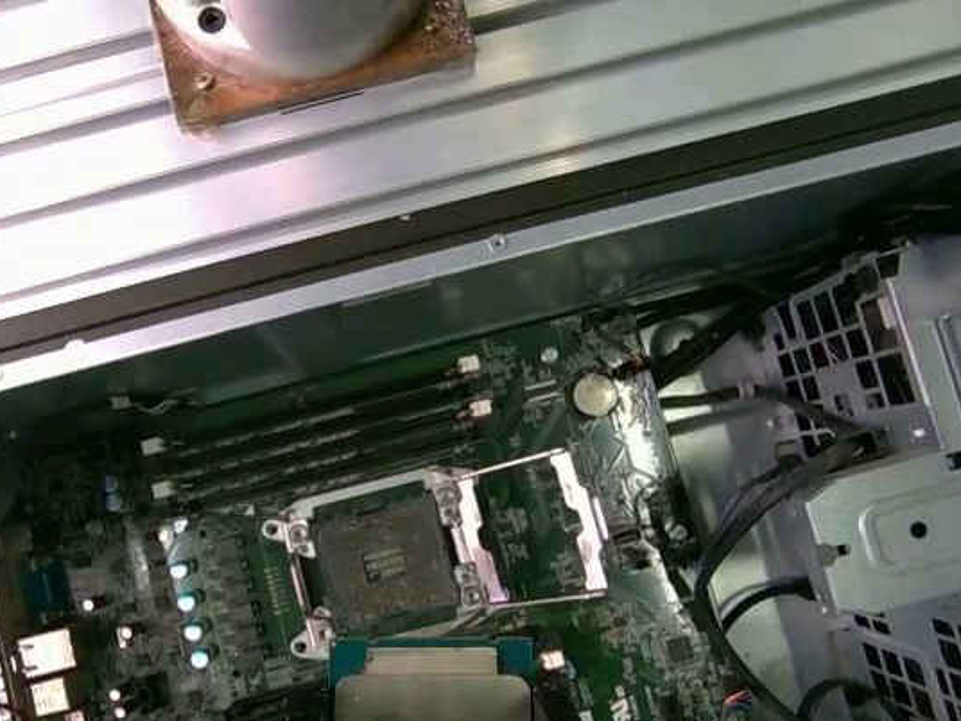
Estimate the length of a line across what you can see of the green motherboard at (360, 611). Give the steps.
Real size ≈ 28.5 cm
Opposite edges: (70, 668), (697, 545)
Size in the image = √((697 - 70)² + (668 - 545)²) = 639 px
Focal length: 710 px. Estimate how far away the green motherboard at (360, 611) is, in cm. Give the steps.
Depth = focal length × real size / size in the image = 710 × 28.5 / 639 = 31.7 cm
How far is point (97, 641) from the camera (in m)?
0.327
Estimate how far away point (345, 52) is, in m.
0.345
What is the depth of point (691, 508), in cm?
32.8
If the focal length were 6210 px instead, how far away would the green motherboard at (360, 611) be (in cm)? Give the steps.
Depth = focal length × real size / size in the image = 6210 × 28.5 / 639 = 277.0 cm
